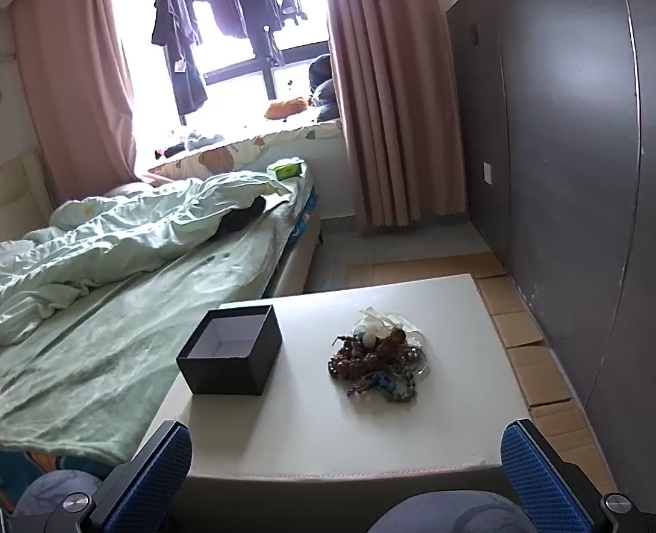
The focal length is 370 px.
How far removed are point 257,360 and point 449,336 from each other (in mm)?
238

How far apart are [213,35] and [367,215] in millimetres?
1929

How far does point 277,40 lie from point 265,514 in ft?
9.407

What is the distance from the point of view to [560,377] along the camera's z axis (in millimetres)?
833

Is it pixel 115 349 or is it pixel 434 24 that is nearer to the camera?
pixel 115 349

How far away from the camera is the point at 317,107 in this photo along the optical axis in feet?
6.561

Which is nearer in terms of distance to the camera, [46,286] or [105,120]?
[46,286]

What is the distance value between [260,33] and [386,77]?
103.4 cm

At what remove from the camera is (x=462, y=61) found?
57.82 inches

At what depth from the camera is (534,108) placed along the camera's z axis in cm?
87.4

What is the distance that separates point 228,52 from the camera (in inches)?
97.79

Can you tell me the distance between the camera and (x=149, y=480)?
0.076 m

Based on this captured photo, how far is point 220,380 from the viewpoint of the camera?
416mm

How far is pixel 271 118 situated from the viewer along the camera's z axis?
2446 millimetres

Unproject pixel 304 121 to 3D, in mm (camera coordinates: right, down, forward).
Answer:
(-144, -863, 2083)

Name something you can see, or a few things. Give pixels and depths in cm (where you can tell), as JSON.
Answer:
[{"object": "black box", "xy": [232, 353]}, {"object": "table", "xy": [340, 440], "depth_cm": 33.2}]

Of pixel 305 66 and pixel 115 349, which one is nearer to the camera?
pixel 115 349

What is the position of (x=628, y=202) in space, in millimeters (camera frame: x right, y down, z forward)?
(555, -144, 522)
